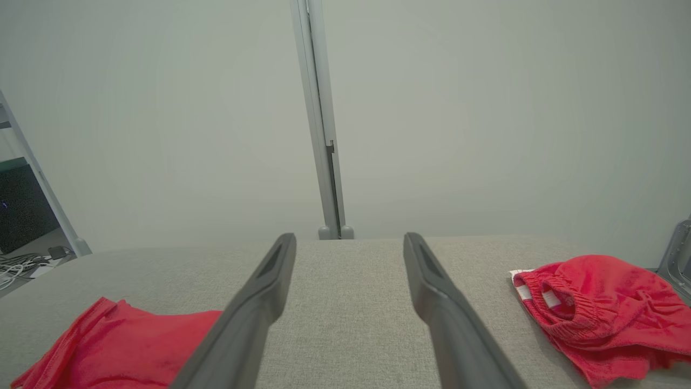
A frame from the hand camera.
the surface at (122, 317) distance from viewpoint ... 29.0 centimetres
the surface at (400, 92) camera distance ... 67.0 centimetres
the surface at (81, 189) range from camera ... 93.1 centimetres
